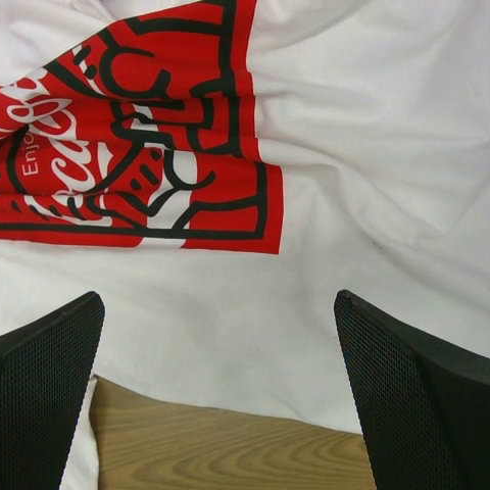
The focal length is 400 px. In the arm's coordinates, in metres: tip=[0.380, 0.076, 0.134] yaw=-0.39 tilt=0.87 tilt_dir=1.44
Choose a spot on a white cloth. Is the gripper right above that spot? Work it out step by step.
White cloth: pixel (407, 111)
Spot straight below the gripper: (274, 270)
Offset right in the image ≈ 0.080 m
Offset up in the image ≈ 0.095 m
Image right, in the arm's axes = (cos(yaw), sin(yaw)) = (cos(-0.39), sin(-0.39)) = (0.925, -0.380)
Image up, in the arm's axes = (-sin(yaw), cos(yaw)) = (0.380, 0.925)
Move = offset right × image right + offset up × image up = 0.080 × (0.925, -0.380) + 0.095 × (0.380, 0.925) = (0.110, 0.057) m
Goal = tip + move = (0.380, 0.076) + (0.110, 0.057) = (0.490, 0.133) m
Distance to move = √(0.110² + 0.057²) = 0.124 m
Lined up (within 0.02 m)? 0.124 ≥ 0.02, so no
